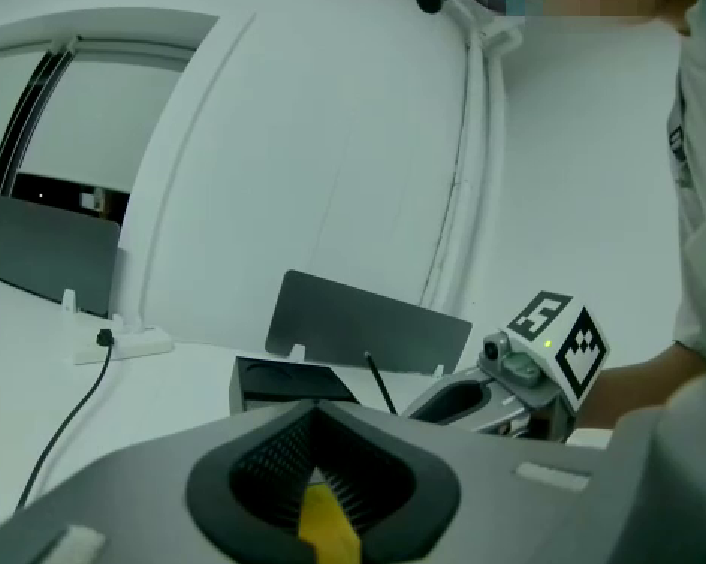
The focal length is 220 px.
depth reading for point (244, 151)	56 centimeters
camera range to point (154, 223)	45 centimeters
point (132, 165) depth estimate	51 centimeters
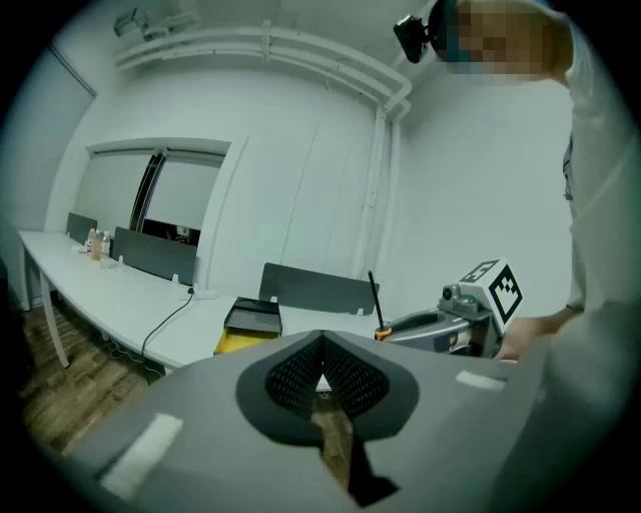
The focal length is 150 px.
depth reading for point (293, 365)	7 centimeters
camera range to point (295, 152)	100 centimeters
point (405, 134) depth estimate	124 centimeters
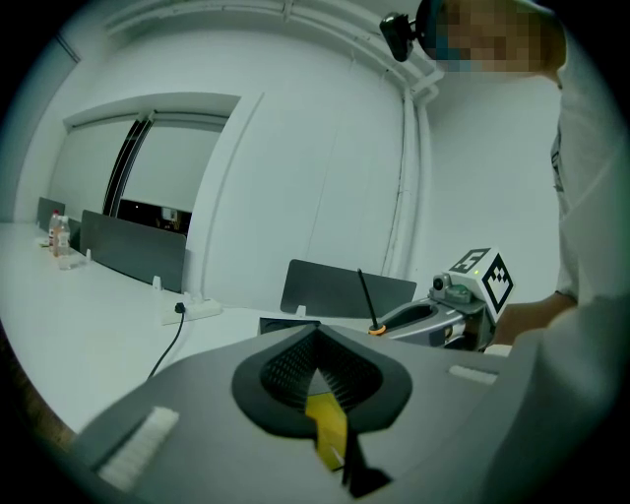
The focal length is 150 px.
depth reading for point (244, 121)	56 centimeters
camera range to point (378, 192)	84 centimeters
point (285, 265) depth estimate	71 centimeters
